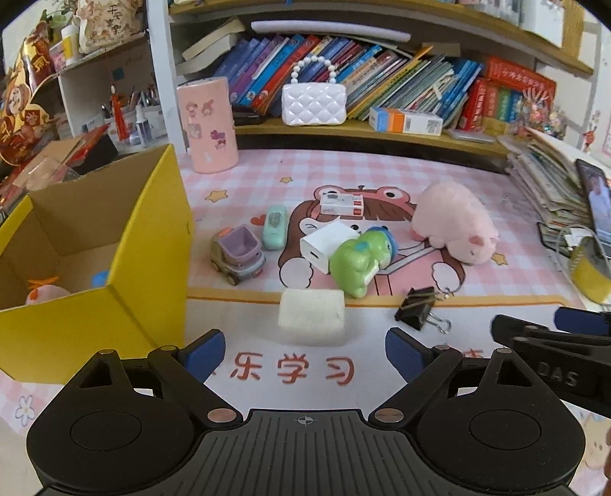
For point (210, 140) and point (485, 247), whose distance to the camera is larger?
point (210, 140)

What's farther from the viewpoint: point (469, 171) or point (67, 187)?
point (469, 171)

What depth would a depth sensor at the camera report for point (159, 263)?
0.204 m

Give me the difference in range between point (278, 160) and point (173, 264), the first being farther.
0.248 m

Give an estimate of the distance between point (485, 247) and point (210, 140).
0.424 m

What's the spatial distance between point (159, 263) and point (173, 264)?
0.038 m

